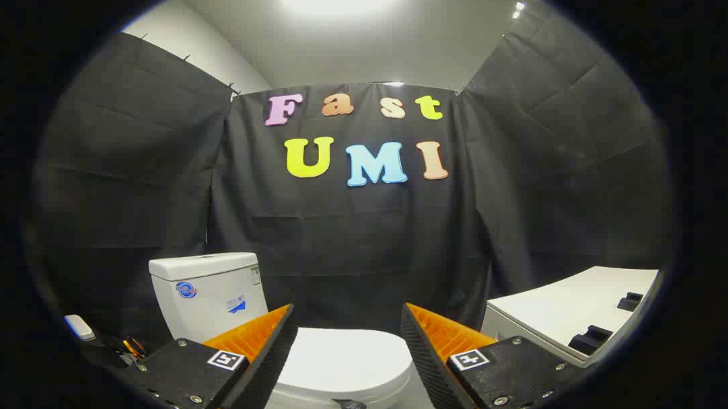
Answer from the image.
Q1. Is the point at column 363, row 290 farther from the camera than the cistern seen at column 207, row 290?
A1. Yes.

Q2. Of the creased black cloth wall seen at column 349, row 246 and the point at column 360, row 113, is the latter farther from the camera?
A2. Yes.

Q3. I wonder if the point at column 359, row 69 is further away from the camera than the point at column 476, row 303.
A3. Yes.

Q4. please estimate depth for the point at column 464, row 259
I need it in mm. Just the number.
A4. 1115

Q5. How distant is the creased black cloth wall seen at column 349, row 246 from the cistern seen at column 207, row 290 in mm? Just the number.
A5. 843

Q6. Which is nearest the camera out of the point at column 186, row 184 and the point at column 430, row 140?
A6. point at column 186, row 184

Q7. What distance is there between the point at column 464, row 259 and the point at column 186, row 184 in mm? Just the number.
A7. 1713

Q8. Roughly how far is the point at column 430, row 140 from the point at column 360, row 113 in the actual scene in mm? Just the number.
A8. 552

